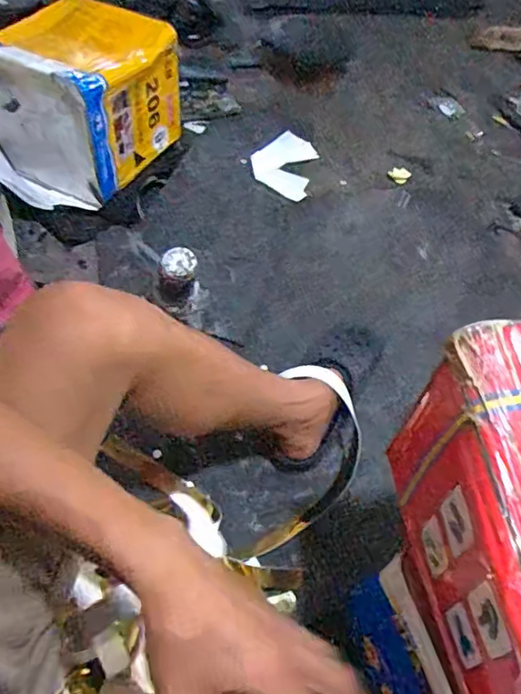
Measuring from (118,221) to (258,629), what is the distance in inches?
30.32

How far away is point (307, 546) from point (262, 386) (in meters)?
0.242

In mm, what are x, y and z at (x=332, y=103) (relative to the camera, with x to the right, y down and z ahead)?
(160, -544, 1200)

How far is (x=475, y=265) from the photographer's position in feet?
3.287

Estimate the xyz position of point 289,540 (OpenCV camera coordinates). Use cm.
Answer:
(3.9, 25.1, 75.8)

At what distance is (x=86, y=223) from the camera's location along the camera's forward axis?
952 millimetres

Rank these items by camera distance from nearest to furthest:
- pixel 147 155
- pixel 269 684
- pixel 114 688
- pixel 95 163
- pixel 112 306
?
1. pixel 269 684
2. pixel 112 306
3. pixel 114 688
4. pixel 95 163
5. pixel 147 155

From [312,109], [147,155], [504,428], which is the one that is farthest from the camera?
[312,109]

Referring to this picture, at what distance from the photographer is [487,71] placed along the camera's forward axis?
1455 mm

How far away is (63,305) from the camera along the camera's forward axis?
458 millimetres

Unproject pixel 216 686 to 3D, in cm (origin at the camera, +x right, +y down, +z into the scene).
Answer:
(-2.4, 18.8, 33.2)

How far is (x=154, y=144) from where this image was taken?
103.8 cm

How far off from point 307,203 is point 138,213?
31.4 cm

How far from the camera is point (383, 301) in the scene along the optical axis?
972mm

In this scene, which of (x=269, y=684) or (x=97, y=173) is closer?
(x=269, y=684)

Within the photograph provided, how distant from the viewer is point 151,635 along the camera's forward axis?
1.121 ft

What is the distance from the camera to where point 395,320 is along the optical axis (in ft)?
3.158

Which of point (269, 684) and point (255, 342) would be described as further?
point (255, 342)

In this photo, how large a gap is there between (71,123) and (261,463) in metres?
0.583

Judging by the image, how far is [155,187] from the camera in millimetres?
964

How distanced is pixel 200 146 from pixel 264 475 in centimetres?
66.4

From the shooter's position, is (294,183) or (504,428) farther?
(294,183)

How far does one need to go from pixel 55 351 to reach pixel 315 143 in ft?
3.001
